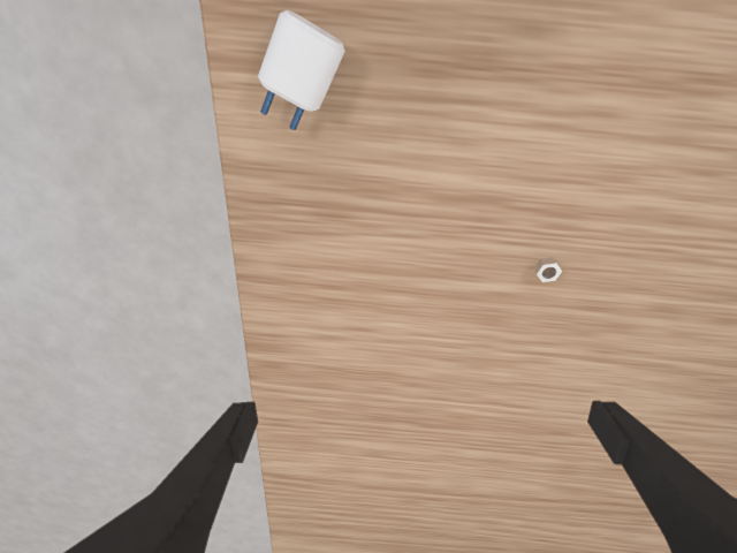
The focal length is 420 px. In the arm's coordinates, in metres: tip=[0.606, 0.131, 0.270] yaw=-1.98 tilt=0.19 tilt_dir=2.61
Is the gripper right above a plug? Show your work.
Plug: pixel (299, 65)
Spot straight below the gripper: (403, 163)
Gap right in the picture ≈ -0.058 m
Gap up in the picture ≈ 0.064 m
Picture right, in the arm's axes = (cos(yaw), sin(yaw)) = (cos(-1.98), sin(-1.98)) = (-0.398, -0.917)
Picture up, in the arm's axes = (-sin(yaw), cos(yaw)) = (0.917, -0.398)
Move = gap right × picture right + gap up × picture up = -0.058 × (-0.398, -0.917) + 0.064 × (0.917, -0.398) = (0.082, 0.028) m
New position = tip + move = (0.606, 0.131) + (0.082, 0.028) = (0.688, 0.159) m
Distance to move = √(0.082² + 0.028²) = 0.087 m
Lined up (within 0.02 m)? 0.087 ≥ 0.02, so no
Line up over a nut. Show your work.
Nut: pixel (549, 274)
Spot straight below the gripper: (403, 163)
Gap right in the picture ≈ 0.114 m
Gap up in the picture ≈ -0.087 m
Picture right, in the arm's axes = (cos(yaw), sin(yaw)) = (cos(-1.98), sin(-1.98)) = (-0.398, -0.917)
Picture up, in the arm's axes = (-sin(yaw), cos(yaw)) = (0.917, -0.398)
Move = gap right × picture right + gap up × picture up = 0.114 × (-0.398, -0.917) + (-0.087) × (0.917, -0.398) = (-0.125, -0.070) m
New position = tip + move = (0.606, 0.131) + (-0.125, -0.070) = (0.481, 0.061) m
Distance to move = √((-0.125)² + (-0.070)²) = 0.143 m
Lined up before the move (within 0.02 m)? 0.143 ≥ 0.02, so no
